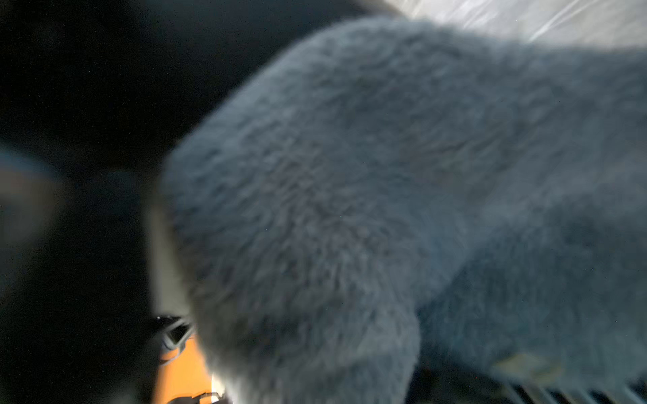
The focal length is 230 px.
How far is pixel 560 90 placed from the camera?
0.201 ft

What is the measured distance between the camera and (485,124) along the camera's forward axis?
63mm

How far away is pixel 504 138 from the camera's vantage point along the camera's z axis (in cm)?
6.3

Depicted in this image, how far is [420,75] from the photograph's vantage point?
6.3 cm

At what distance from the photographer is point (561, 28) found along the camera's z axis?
10.7 cm

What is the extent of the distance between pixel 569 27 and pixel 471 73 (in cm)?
9.4

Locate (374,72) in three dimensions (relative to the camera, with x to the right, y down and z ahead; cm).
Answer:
(1.6, -3.2, 6.3)

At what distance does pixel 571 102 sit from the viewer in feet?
0.201

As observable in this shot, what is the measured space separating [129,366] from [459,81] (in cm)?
12.2

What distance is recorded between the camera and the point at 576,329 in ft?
0.230

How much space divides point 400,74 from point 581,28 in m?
0.110

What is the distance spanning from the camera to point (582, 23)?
10.2 cm

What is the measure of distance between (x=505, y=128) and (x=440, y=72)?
0.91 inches

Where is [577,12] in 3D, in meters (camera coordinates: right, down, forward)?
(0.119, -0.078, 0.103)

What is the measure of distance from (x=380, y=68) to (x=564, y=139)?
54 mm

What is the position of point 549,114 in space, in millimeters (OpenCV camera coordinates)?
(64, -21, 62)

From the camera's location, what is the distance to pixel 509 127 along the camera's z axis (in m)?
0.063
